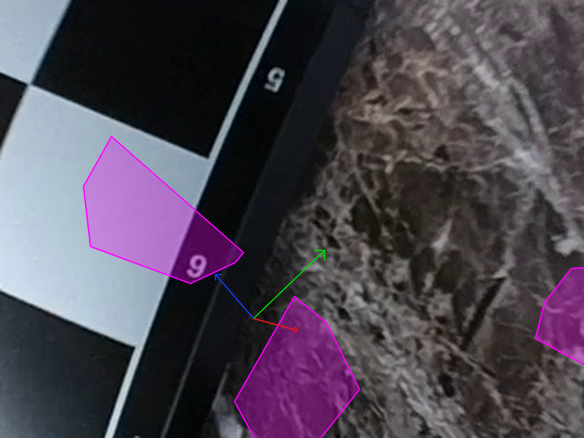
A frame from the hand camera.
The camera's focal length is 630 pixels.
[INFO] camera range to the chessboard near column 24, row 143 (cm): 9.3
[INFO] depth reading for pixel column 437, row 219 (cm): 11.9
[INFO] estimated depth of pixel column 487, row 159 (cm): 12.0
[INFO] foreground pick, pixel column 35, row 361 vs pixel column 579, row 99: pixel column 35, row 361
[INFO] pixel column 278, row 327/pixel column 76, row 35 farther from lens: pixel column 278, row 327
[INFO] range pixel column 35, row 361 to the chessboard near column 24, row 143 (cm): 3.4
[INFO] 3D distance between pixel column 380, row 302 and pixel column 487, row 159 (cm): 3.5
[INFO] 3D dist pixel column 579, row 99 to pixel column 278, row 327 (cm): 7.9
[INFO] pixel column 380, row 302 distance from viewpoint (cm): 11.7
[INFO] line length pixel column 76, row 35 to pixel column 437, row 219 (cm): 7.4
